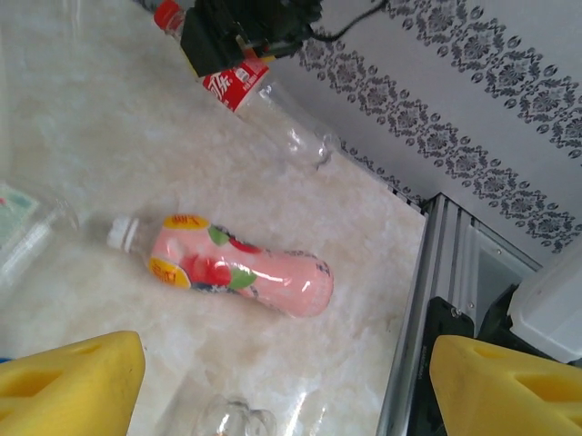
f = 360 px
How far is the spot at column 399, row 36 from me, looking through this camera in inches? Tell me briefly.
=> Roughly 19.0 in.
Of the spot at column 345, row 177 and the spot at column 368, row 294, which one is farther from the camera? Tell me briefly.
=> The spot at column 345, row 177 is further.
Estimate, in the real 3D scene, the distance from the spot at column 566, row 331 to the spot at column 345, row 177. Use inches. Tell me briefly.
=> Just about 12.7 in.
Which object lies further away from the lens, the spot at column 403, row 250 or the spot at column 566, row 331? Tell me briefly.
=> The spot at column 403, row 250 is the farther one.
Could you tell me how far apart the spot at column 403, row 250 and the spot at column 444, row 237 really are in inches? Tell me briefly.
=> Somewhere around 4.0 in.
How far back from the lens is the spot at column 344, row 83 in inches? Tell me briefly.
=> 21.9 in.
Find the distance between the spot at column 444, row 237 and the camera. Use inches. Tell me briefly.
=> Looks like 22.1 in.
